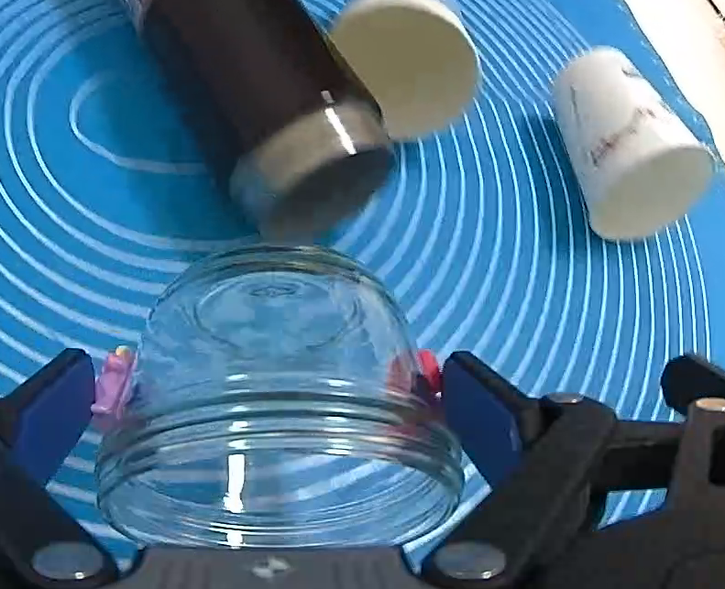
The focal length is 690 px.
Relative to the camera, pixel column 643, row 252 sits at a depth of 33 cm.
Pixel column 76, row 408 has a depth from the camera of 13 cm.
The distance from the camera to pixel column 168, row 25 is 24 cm.
